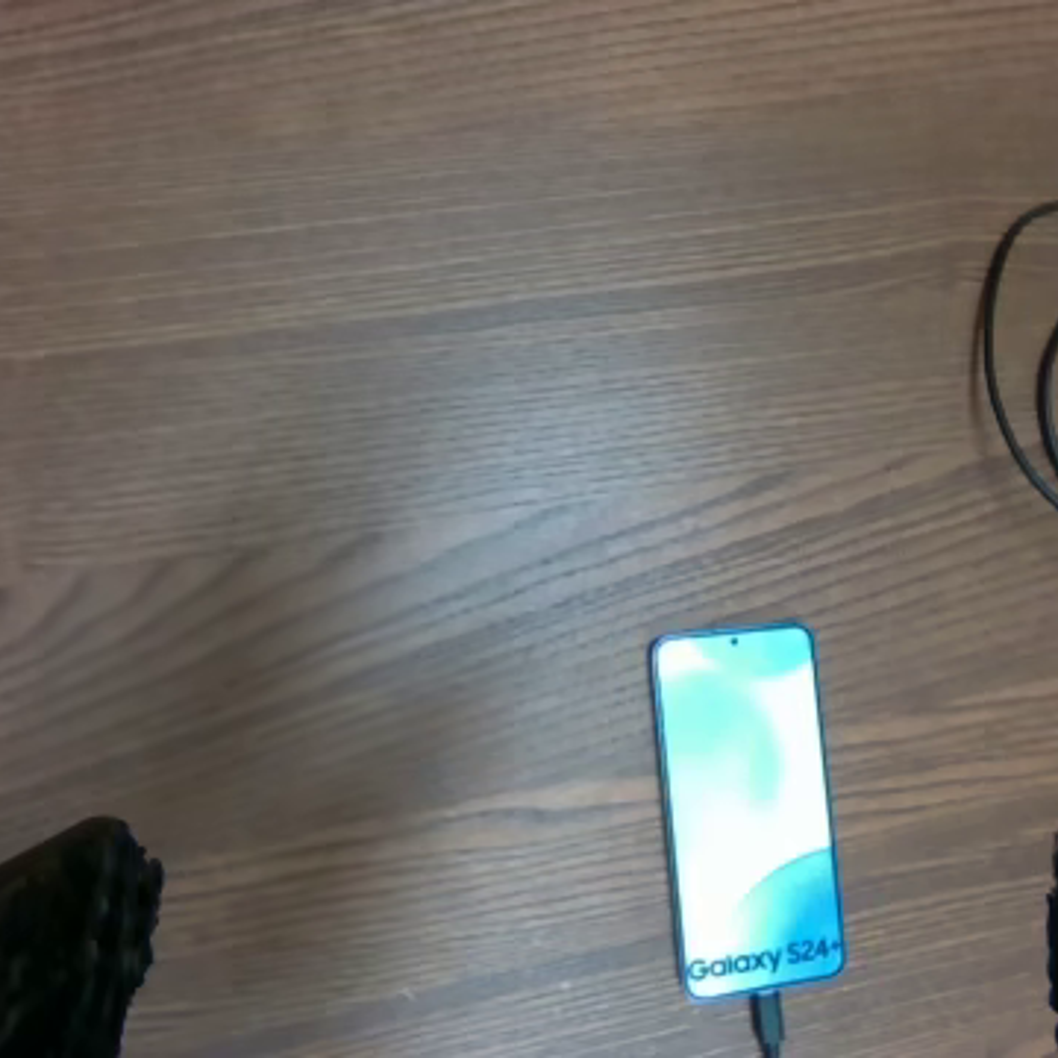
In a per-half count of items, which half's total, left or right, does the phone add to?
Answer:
right
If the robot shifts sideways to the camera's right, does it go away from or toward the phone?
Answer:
toward
